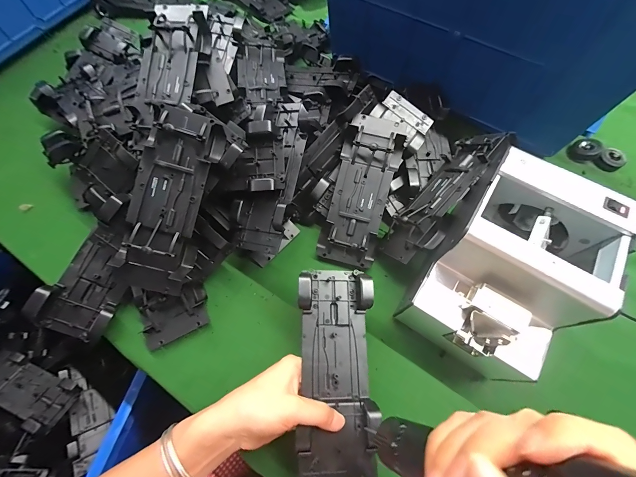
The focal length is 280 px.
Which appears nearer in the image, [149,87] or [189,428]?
[189,428]

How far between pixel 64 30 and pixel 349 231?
0.750 metres

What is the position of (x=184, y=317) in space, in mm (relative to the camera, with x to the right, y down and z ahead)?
(-158, 94, 338)

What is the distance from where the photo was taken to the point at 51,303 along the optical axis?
31.9 cm

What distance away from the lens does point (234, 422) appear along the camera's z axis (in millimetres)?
246

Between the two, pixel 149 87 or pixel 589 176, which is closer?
pixel 149 87

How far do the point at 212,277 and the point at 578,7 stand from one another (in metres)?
0.505

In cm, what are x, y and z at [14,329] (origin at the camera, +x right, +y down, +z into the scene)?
(-60.4, 18.1, 56.9)

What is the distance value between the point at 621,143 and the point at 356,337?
59.3 centimetres

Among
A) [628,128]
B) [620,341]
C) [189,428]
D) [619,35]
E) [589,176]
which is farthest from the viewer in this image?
[628,128]

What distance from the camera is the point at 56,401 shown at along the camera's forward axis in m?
0.511

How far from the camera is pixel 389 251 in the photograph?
0.358 metres

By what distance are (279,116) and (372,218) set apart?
179mm

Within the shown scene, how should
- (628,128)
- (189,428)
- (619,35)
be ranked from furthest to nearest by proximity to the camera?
(628,128) → (619,35) → (189,428)

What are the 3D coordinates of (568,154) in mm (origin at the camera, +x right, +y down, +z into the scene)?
(410, -138, 466)

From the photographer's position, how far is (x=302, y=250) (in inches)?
15.77

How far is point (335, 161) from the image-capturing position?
0.401 m

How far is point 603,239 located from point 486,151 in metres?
0.142

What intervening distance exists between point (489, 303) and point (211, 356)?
12.13 inches

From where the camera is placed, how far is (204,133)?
301 mm

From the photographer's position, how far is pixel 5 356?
1.823 feet

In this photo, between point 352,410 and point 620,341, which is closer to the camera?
point 352,410

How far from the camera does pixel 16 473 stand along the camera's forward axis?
44.5 cm
